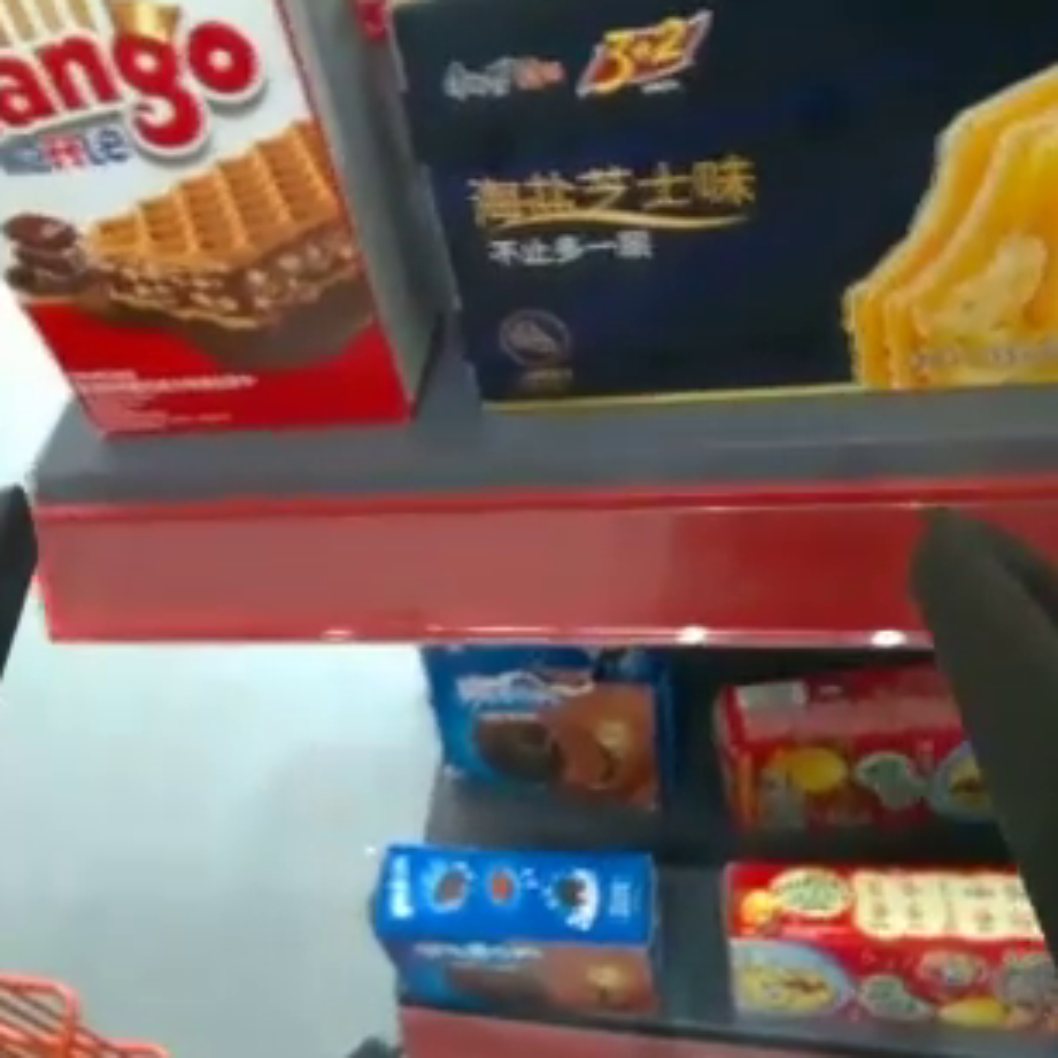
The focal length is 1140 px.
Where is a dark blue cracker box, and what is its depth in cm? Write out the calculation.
Location: (515, 932)
Endpoints: (373, 926), (652, 934)
Size in pixels = √((652 − 373)² + (934 − 926)²) = 279 px
Actual size ≈ 13.5 cm
Depth = focal length × actual size / size in pixels = 1140 × 13.5 / 279 = 55.2 cm
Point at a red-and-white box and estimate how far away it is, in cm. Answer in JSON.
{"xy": [143, 105], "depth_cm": 24.0}
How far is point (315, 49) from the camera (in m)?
0.230
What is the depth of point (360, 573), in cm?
30.4
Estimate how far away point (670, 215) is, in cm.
23.7
